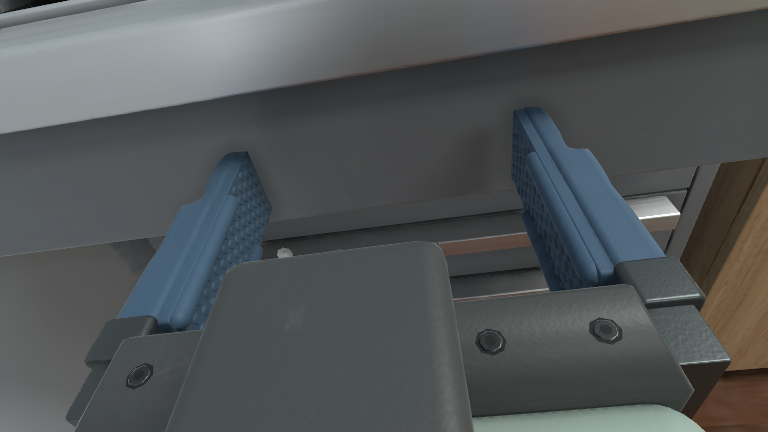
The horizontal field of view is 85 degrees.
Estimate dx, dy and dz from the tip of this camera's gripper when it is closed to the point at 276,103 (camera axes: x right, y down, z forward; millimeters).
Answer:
(-41, -24, 7)

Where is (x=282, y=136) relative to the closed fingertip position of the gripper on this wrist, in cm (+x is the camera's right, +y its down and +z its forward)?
(-4.1, -1.3, 1.6)

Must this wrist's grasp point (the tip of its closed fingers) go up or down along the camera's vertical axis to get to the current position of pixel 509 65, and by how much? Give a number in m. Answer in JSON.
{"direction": "up", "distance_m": 0.036}

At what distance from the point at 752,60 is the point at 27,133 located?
28.3 cm

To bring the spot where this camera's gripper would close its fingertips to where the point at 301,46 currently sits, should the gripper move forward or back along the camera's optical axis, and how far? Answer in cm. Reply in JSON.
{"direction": "back", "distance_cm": 4.1}

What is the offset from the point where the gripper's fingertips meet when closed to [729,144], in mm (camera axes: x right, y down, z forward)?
(146, -10, 19)

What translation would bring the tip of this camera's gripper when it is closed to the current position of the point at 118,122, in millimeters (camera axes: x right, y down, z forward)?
(-107, -18, 12)

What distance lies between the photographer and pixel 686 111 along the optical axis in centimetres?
16.7

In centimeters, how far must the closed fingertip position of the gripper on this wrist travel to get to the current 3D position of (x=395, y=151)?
2.3

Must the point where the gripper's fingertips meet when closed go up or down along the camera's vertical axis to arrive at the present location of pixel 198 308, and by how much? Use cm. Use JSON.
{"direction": "down", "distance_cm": 4.4}

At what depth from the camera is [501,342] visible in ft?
0.22

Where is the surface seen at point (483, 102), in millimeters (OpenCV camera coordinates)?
(39, -44, 164)

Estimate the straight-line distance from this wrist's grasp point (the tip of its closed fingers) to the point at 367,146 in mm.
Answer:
23

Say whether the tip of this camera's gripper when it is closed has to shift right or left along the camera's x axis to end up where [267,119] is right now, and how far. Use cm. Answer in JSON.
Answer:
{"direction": "left", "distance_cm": 4.6}

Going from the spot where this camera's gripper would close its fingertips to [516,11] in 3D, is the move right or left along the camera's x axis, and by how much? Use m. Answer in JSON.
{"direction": "right", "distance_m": 0.036}

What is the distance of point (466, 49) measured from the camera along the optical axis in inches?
4.61

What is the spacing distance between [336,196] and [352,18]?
0.09 m

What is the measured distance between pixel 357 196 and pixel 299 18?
0.09 meters

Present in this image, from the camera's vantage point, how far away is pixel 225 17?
11.1cm

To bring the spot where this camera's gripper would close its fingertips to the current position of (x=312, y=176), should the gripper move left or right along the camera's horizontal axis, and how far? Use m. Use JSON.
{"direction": "left", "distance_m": 0.031}
